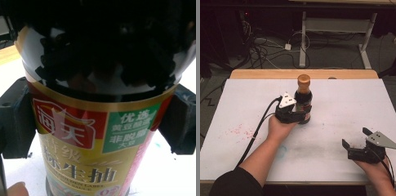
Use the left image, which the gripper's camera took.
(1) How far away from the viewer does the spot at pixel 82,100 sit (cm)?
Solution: Its depth is about 6.0 centimetres.
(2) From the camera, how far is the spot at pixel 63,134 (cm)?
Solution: Depth: 7.3 centimetres.
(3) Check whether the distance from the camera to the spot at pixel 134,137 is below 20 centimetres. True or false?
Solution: true
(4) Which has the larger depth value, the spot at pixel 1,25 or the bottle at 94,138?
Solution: The spot at pixel 1,25 is the more distant one.
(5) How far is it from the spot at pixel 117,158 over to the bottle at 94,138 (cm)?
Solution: The distance is about 1.8 centimetres.
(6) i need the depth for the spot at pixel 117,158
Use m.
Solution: Depth: 0.082 metres.
